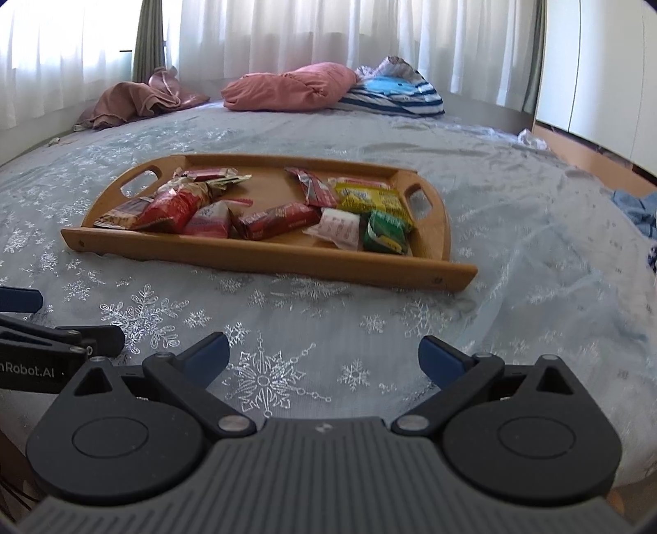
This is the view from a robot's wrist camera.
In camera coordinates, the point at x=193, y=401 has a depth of 6 centimeters.
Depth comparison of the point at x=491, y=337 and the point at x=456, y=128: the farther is the point at x=456, y=128.
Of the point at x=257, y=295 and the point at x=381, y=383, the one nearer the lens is the point at x=381, y=383.
